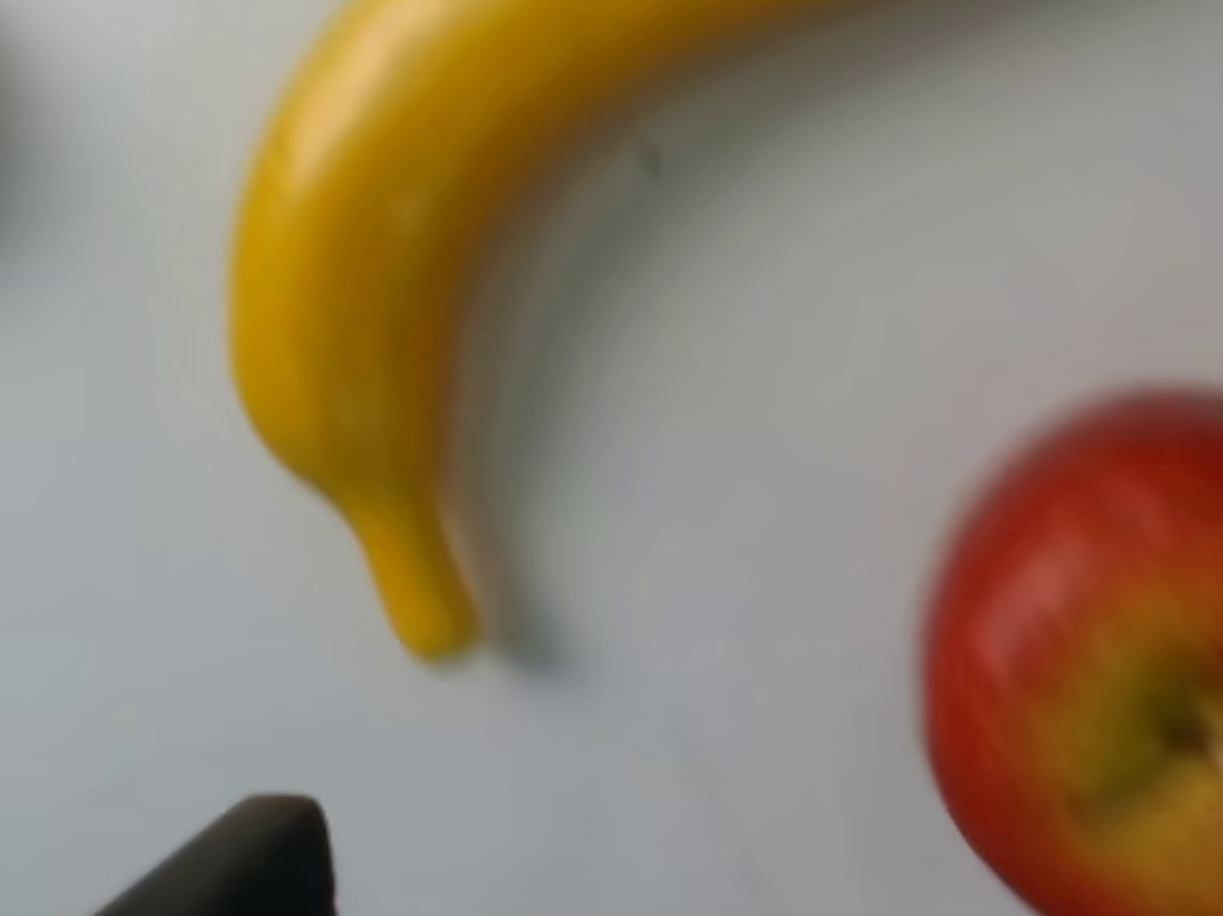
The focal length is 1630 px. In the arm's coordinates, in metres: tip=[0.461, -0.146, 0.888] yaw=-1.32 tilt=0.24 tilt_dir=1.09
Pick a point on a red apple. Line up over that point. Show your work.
Red apple: at (1205, 678)
Where the gripper would land: (1007, 461)
Error right in the picture ≈ 0.028 m
Error up in the picture ≈ -0.025 m
Picture right, in the arm's axes = (cos(yaw), sin(yaw)) = (cos(-1.32), sin(-1.32)) = (0.248, -0.969)
Picture up, in the arm's axes = (-sin(yaw), cos(yaw)) = (0.969, 0.248)
Move = error right × picture right + error up × picture up = 0.028 × (0.248, -0.969) + (-0.025) × (0.969, 0.248) = (-0.017, -0.033) m
Goal = tip + move = (0.461, -0.146) + (-0.017, -0.033) = (0.444, -0.179) m
Length of the move = √((-0.017)² + (-0.033)²) = 0.037 m
Lined up before moving (within 0.02 m)? 0.037 ≥ 0.02, so no
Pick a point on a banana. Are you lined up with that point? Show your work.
Banana: at (563, 72)
Where the gripper would land: (1007, 461)
Error right in the picture ≈ -0.074 m
Error up in the picture ≈ 0.053 m
Picture right, in the arm's axes = (cos(yaw), sin(yaw)) = (cos(-1.32), sin(-1.32)) = (0.248, -0.969)
Picture up, in the arm's axes = (-sin(yaw), cos(yaw)) = (0.969, 0.248)
Move = error right × picture right + error up × picture up = -0.074 × (0.248, -0.969) + 0.053 × (0.969, 0.248) = (0.033, 0.085) m
Goal = tip + move = (0.461, -0.146) + (0.033, 0.085) = (0.494, -0.061) m
Length of the move = √(0.033² + 0.085²) = 0.091 m
Lined up (within 0.02 m)? 0.091 ≥ 0.02, so no
